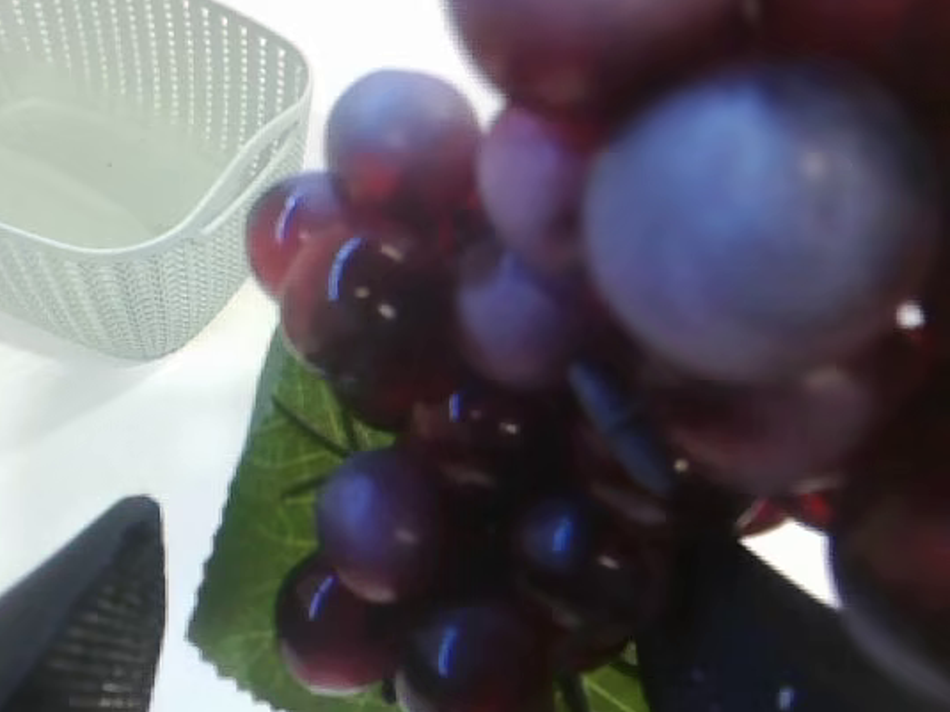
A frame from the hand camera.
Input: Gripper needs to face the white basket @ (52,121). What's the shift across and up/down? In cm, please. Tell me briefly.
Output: Translate 18.1 cm left and 0.5 cm up.
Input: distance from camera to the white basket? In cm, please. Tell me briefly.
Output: The white basket sits about 46.9 cm away.
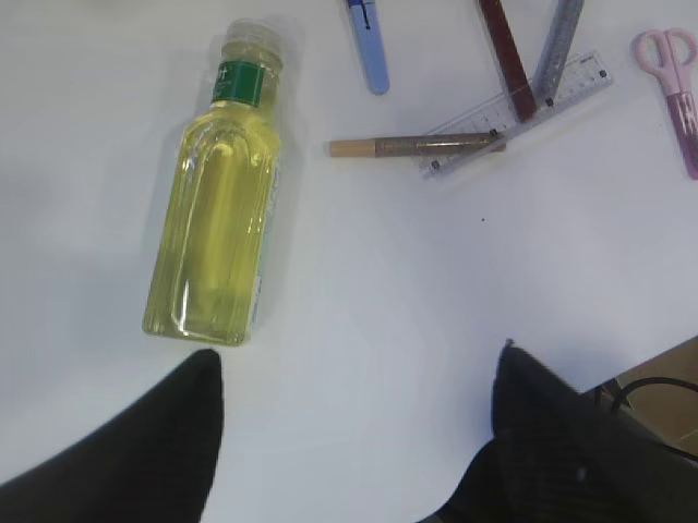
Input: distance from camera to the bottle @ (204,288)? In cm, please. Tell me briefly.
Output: The bottle sits about 30.6 cm away.
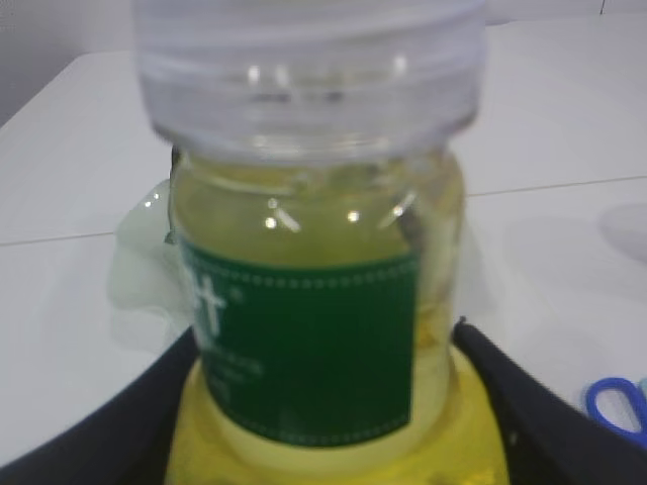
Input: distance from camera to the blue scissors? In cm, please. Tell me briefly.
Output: The blue scissors sit about 24.9 cm away.
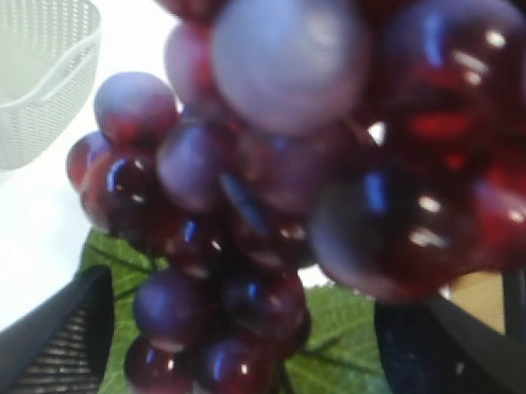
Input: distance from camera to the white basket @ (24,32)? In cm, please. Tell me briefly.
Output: The white basket sits about 42.5 cm away.
